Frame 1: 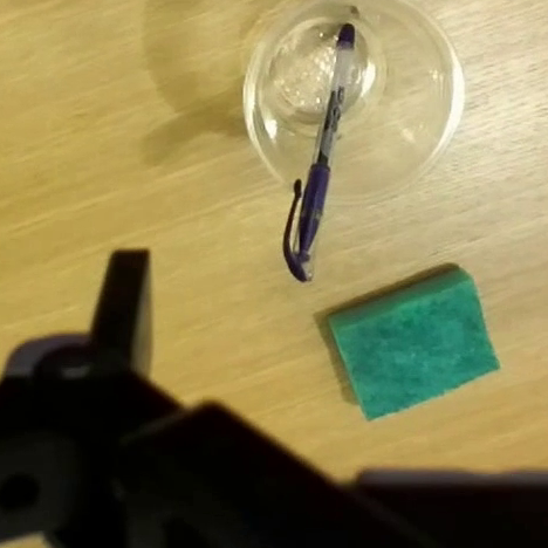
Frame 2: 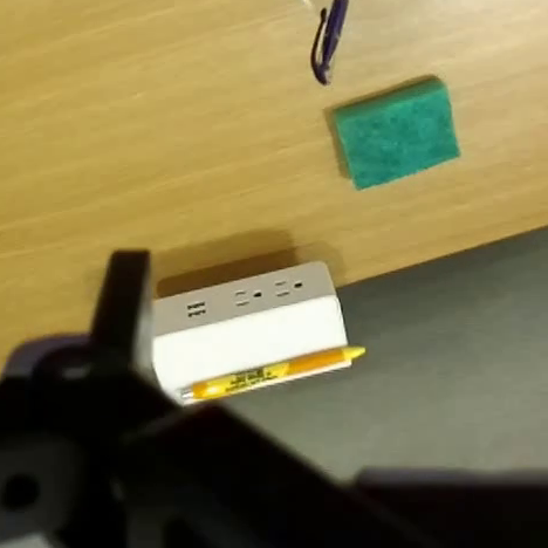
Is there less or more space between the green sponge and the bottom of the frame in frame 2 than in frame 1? more
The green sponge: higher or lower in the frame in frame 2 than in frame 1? higher
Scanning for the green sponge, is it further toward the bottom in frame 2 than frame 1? no
